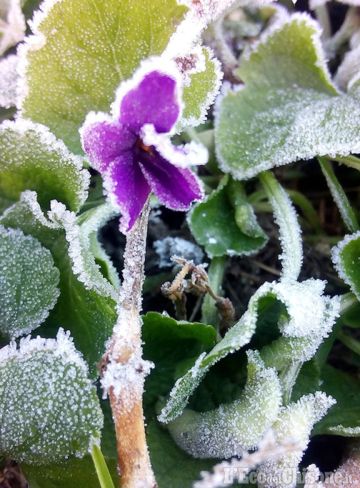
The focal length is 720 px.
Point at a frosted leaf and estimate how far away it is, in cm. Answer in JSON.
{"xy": [277, 354], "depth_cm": 9.9}
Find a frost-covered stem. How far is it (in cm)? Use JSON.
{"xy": [284, 226], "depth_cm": 11.2}
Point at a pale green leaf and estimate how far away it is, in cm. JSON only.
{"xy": [232, 417], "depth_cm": 9.8}
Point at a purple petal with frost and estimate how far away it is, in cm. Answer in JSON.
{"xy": [126, 188], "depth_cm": 8.5}
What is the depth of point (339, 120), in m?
0.106
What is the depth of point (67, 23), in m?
0.102
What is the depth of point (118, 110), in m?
0.084
